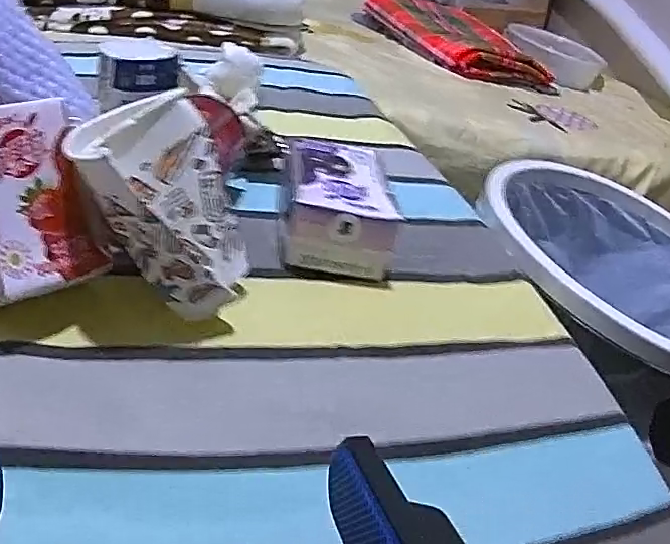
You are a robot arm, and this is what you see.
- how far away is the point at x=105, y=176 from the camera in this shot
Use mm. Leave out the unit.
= 200
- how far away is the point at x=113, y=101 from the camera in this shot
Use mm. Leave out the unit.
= 326
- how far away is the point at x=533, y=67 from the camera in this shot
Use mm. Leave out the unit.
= 1054
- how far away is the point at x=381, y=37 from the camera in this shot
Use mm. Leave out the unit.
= 1114
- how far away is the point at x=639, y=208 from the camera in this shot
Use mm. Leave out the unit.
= 498
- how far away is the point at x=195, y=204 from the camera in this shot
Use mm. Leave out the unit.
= 235
